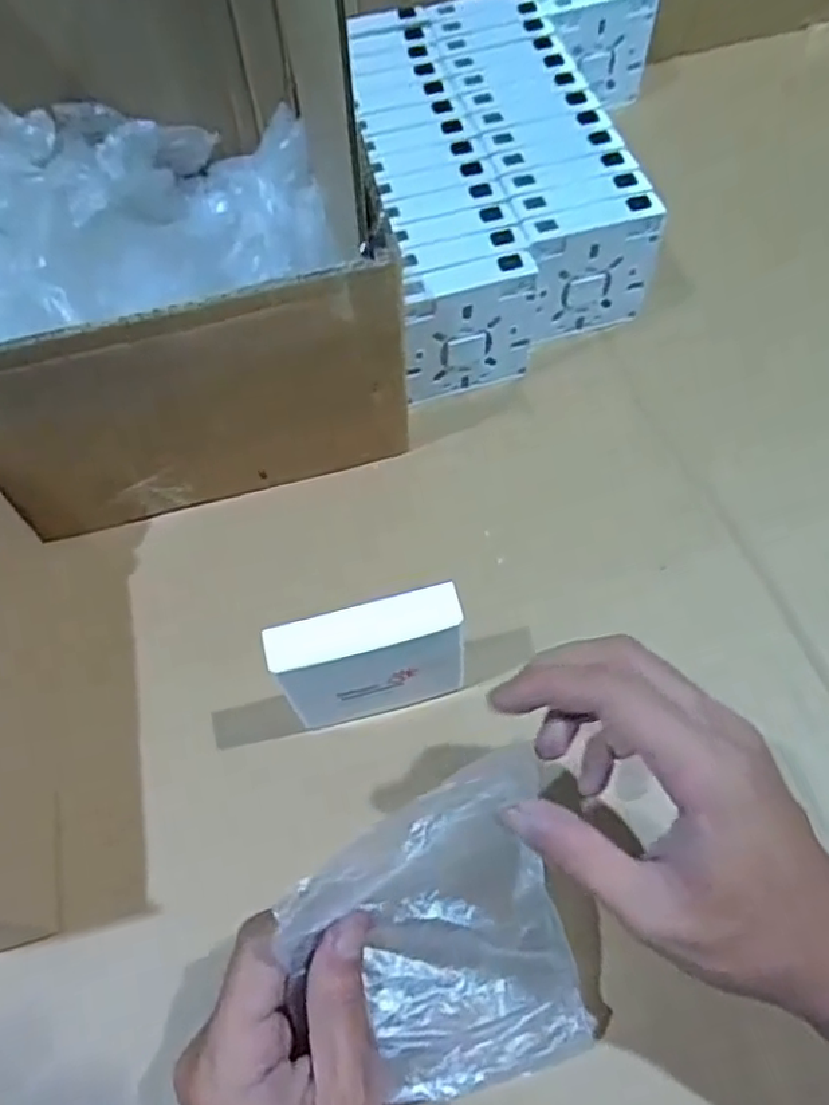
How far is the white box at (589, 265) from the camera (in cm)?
50.8
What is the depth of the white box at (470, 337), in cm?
48.7
